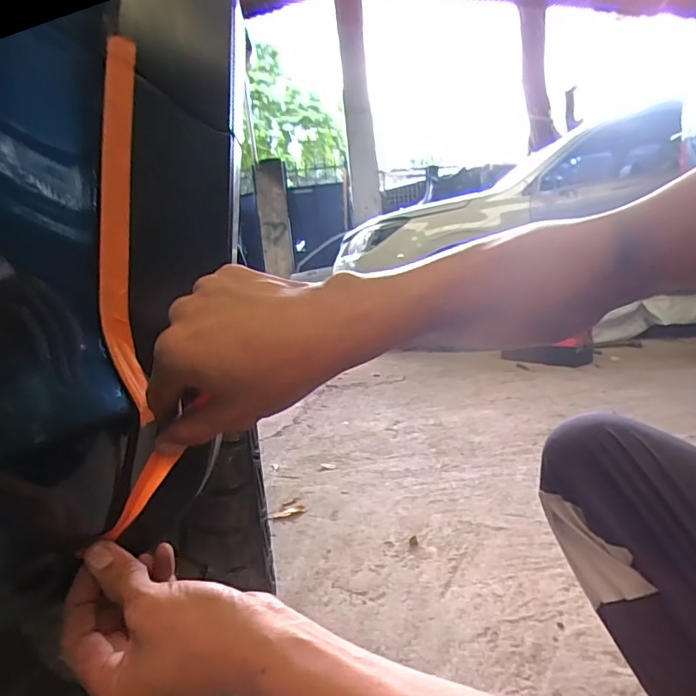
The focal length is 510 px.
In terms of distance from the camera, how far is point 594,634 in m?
0.78

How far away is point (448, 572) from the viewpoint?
974 mm

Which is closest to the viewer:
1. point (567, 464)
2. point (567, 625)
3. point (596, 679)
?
point (567, 464)

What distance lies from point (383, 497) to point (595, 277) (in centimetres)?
109.3

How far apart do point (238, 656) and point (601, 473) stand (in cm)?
32.1

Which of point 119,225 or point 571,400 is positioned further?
point 571,400

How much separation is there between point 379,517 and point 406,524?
84 mm

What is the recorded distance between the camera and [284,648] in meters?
0.27

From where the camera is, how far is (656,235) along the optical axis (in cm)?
33.1

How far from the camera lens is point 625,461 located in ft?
1.35

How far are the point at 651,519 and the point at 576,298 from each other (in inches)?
7.30

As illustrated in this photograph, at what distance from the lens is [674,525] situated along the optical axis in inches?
15.03

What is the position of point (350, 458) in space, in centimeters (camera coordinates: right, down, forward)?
(0.7, 35.8, 164.5)

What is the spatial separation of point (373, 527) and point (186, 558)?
0.73 m

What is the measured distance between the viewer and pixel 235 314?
0.28 m

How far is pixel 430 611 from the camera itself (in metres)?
0.87

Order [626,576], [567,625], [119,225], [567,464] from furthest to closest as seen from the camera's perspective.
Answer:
[567,625], [567,464], [626,576], [119,225]

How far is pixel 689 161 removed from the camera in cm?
218.8

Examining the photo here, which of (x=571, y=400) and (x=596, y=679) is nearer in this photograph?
(x=596, y=679)

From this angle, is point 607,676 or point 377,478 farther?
point 377,478

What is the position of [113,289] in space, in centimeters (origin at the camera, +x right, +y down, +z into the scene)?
(-14.7, -3.7, 31.9)

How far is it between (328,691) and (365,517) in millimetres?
1024

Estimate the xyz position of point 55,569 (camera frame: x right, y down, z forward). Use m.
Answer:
(-0.181, 0.137, 0.315)
